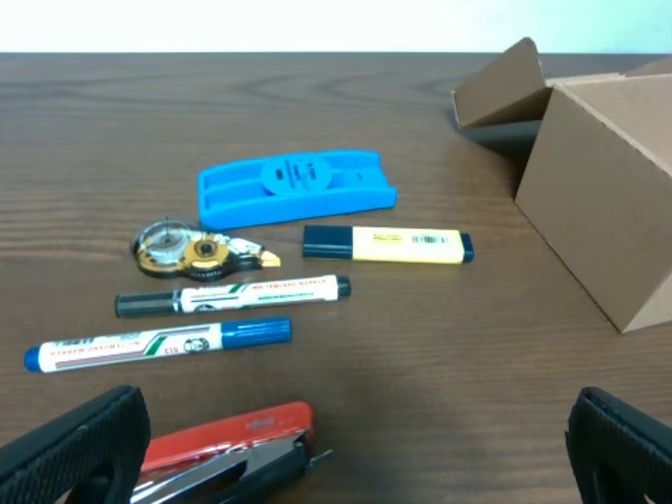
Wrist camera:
> Would the horizontal pixel coordinate of the centre be larger than that of the box located at x=660, y=195?
No.
> Suppose a camera move to centre the gold-geared tape dispenser is too large. Which side of centre will the gold-geared tape dispenser end up on, left or right?
Right.
> Flicking between left and right images of a stereo camera here, which would appear to jump more: the gold-geared tape dispenser or the red stapler?
The red stapler.
> Is the claim 'the red stapler is nearer the camera than the gold-geared tape dispenser' true?
Yes.
> If this photo were flipped horizontally, would the gold-geared tape dispenser appear on the left or right side of the gripper?
Right.
